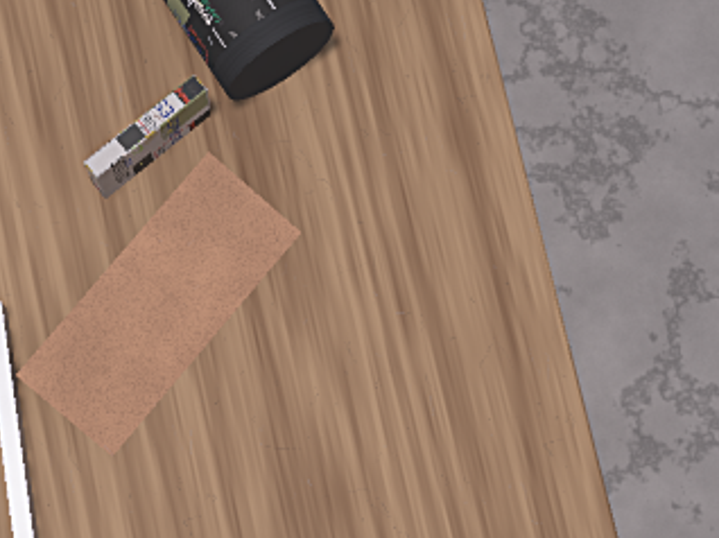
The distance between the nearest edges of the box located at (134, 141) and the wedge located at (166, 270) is 0.02m.
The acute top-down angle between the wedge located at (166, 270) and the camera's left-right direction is 51°.
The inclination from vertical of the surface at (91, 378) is 78°.
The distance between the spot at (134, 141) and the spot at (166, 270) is 0.07m.
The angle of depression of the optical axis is 78°.
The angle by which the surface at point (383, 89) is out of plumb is 90°.
